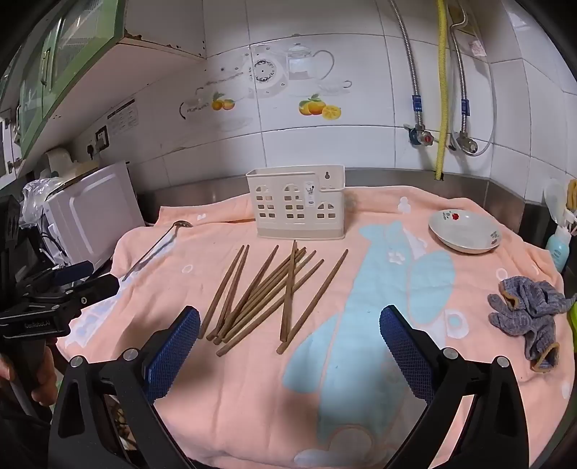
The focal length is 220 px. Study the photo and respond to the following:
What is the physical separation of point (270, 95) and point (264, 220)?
0.311 metres

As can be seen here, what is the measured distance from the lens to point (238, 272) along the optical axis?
38.0 cm

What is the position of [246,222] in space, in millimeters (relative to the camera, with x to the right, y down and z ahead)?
(-105, -60, 563)

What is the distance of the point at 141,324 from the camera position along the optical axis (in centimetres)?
28.7

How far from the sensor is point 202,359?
0.239m

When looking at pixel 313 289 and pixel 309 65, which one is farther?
pixel 309 65

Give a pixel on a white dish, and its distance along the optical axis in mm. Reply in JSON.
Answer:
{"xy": [465, 231], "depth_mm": 395}

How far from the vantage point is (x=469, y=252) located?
324 mm

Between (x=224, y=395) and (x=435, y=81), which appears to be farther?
(x=435, y=81)

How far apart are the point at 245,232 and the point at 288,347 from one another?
330mm

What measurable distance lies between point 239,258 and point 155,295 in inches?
7.13

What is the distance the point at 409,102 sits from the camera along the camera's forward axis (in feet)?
1.284

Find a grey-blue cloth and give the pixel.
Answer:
(530,318)

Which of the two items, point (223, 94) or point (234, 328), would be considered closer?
point (234, 328)

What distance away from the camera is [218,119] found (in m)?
0.496

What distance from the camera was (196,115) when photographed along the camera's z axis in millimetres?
493

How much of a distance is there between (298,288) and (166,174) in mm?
560

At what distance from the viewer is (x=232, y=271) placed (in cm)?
39.4

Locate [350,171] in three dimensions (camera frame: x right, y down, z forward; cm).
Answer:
(15.2, -17.8, 50.1)
